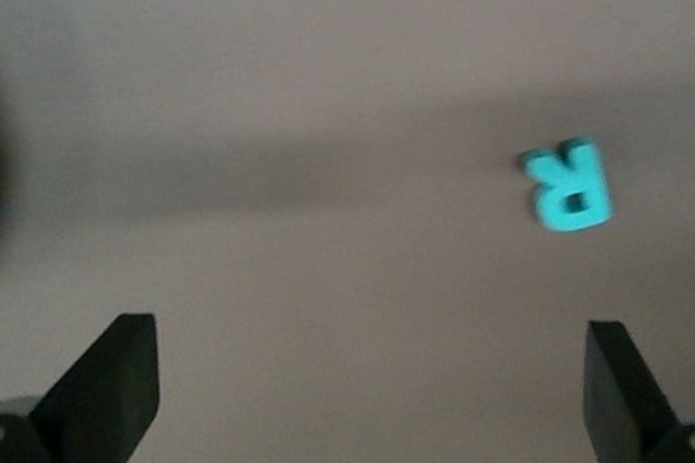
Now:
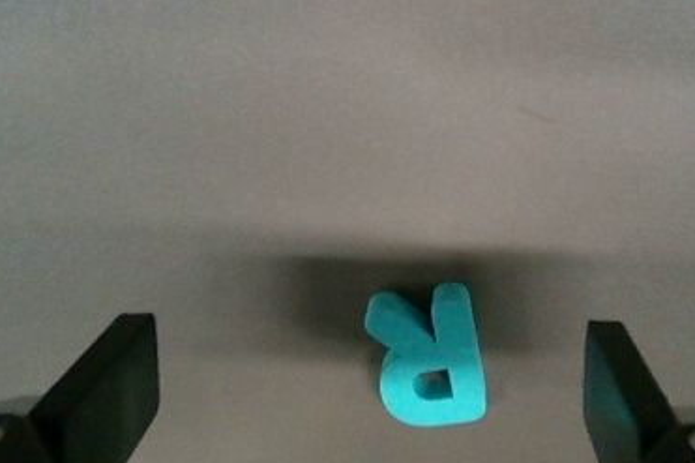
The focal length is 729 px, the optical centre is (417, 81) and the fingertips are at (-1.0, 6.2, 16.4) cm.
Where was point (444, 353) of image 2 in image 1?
[579, 180]
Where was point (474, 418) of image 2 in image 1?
[603, 220]
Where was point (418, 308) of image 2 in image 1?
[556, 155]
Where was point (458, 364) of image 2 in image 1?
[589, 186]
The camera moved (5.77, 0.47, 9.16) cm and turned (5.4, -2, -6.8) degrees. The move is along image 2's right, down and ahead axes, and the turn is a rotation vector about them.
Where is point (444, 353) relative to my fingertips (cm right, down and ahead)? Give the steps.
Same point in image 1: (579, 180)
Lens distortion: small
Corrected for the turn = (579, 180) rotated by (-5.4, 2, 6.8) degrees = (592, 273)
Shift in x = 592 - 444 = 148 px
Pixels from centre = 592 - 417 = 175 px
Depth = (focal length · move right - pixels from centre · move ahead) / shift = (729 · 5.77 - 175 · 9.16) / 148 = (4206.33 - 1603) / 148 = 2603.33 / 148 = 17.6 cm
Right of the camera = (x - centre x) · depth / focal length = (444 - 417) · 17.6 / 729 = 0.7 cm
Down from the camera = (y - centre y) · depth / focal length = (353 - 81) · 17.6 / 729 = 6.6 cm
Offset = (right, down, depth) - fingertips = (0.7, 6.6, 17.6) - (-1.0, 6.2, 16.4) = (1.7, 0.4, 1.2) cm
Would the fingertips close on that exact spot? maybe
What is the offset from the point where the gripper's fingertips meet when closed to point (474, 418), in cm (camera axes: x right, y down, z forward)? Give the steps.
Same point in image 1: (603, 220)
Lens distortion: small
Corrected for the turn = (603, 220) rotated by (-5.4, 2, 6.8) degrees = (613, 318)
Shift in x = 613 - 474 = 139 px
Pixels from centre = 613 - 417 = 196 px
Depth = (focal length · move right - pixels from centre · move ahead) / shift = (729 · 5.77 - 196 · 9.16) / 139 = (4206.33 - 1795.36) / 139 = 2410.97 / 139 = 17.3 cm
Right of the camera = (x - centre x) · depth / focal length = (474 - 417) · 17.3 / 729 = 1.4 cm
Down from the camera = (y - centre y) · depth / focal length = (418 - 81) · 17.3 / 729 = 8.0 cm
Offset = (right, down, depth) - fingertips = (1.4, 8.0, 17.3) - (-1.0, 6.2, 16.4) = (2.4, 1.8, 0.9) cm
Would the fingertips close on that exact spot? no
